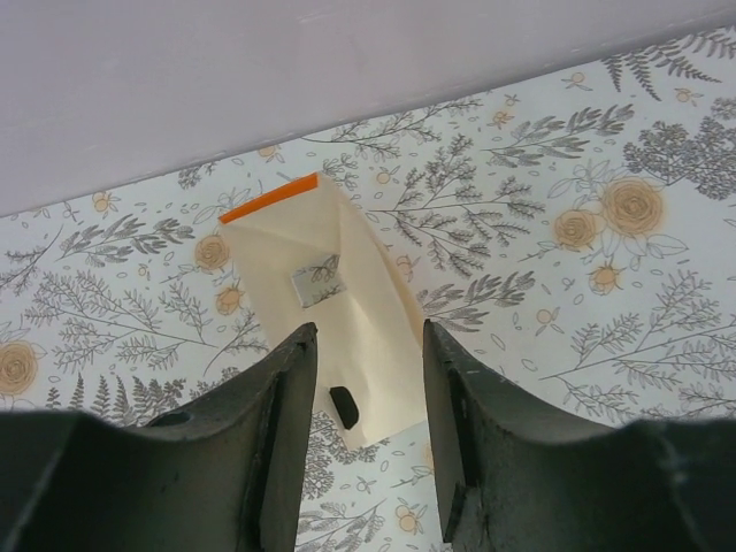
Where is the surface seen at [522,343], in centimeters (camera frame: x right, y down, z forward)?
(9.8, 4.4, 29.9)

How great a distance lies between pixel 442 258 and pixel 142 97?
0.217 metres

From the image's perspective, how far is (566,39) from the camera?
31.7cm

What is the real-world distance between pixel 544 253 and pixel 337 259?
0.465 feet

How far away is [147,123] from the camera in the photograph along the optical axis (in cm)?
29.9

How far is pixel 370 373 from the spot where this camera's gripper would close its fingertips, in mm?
153

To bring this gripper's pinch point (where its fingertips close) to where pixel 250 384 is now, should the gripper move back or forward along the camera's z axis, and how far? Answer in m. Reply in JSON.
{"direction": "back", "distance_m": 0.055}

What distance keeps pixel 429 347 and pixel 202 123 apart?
0.862 feet

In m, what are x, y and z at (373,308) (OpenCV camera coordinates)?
(-0.001, 0.020, 0.290)

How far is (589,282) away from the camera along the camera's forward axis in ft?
0.990

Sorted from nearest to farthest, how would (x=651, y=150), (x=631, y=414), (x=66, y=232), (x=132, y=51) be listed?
(x=132, y=51) → (x=631, y=414) → (x=651, y=150) → (x=66, y=232)

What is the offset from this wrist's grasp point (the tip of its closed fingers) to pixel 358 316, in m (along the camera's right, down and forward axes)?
(-0.009, 0.007, 0.155)

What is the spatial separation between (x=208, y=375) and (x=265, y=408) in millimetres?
260

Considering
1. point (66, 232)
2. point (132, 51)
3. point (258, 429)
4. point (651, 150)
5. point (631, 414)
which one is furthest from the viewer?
point (66, 232)

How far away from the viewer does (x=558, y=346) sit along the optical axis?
0.972 ft

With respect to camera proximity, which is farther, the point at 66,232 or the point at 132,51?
the point at 66,232

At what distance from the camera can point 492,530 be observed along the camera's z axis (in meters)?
0.068

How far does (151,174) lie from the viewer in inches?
13.99

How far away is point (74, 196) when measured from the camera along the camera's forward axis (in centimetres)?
36.0

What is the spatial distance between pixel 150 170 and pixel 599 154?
33.8 centimetres

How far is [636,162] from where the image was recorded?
313mm

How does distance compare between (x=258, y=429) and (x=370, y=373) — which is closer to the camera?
(x=258, y=429)

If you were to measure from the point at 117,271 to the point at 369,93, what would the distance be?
232 millimetres

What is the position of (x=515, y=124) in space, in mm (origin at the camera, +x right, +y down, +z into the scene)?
(103, -111, 328)

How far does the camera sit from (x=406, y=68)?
1.005 feet

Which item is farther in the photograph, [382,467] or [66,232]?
[66,232]

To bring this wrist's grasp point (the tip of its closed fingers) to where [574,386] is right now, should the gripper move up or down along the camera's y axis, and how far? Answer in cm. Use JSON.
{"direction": "down", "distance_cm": 5.2}
